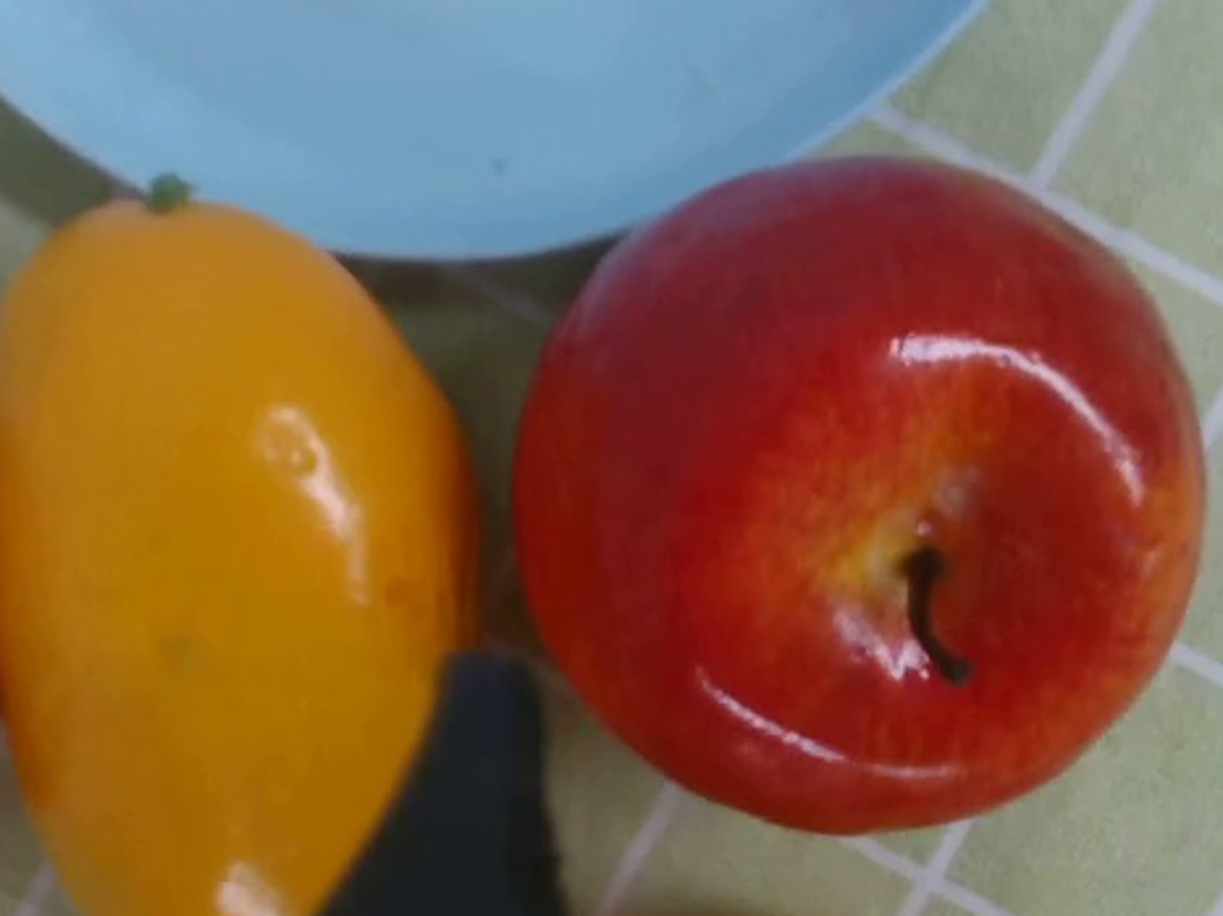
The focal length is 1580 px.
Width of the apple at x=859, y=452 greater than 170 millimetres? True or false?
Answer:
False
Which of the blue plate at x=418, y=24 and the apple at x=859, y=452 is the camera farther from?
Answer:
The blue plate
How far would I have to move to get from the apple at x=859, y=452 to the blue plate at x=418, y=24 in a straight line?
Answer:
About 0.098 metres
